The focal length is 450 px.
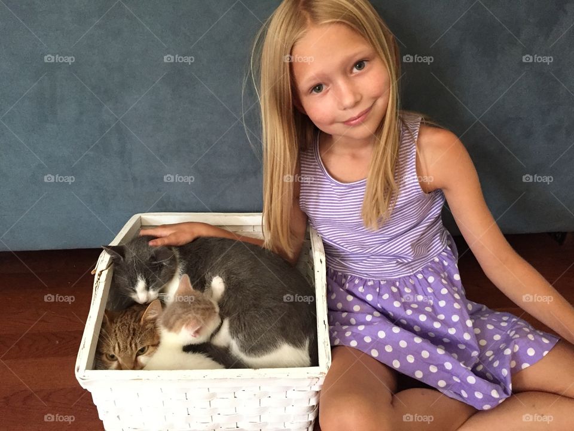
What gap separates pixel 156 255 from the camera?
1.00 metres

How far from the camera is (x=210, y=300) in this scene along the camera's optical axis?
3.22 ft

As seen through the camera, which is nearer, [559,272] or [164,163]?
[164,163]

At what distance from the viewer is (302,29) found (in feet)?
2.75

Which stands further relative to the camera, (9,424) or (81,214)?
(81,214)

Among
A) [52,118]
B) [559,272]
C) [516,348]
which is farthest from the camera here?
[559,272]

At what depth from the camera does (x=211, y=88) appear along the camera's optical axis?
1.06 m

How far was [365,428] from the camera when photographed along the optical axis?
77cm

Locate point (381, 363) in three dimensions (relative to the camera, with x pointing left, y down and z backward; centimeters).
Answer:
(-19, 30, -91)

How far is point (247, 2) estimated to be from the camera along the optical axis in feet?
3.21

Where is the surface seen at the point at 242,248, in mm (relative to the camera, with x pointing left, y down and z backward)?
(104, 77, -1039)

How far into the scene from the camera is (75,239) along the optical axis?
1.26 metres

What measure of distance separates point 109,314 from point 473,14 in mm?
1050

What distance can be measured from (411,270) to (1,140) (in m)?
1.04

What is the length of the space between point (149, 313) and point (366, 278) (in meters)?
0.49

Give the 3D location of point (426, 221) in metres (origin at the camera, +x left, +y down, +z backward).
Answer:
(-0.32, 0.01, -1.03)

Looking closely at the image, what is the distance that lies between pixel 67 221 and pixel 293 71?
0.77 metres

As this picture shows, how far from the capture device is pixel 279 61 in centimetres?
87

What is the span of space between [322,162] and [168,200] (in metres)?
0.44

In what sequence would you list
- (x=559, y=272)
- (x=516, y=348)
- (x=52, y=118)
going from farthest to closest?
1. (x=559, y=272)
2. (x=52, y=118)
3. (x=516, y=348)

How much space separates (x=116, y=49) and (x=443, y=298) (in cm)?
91

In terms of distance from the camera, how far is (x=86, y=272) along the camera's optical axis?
1407 millimetres
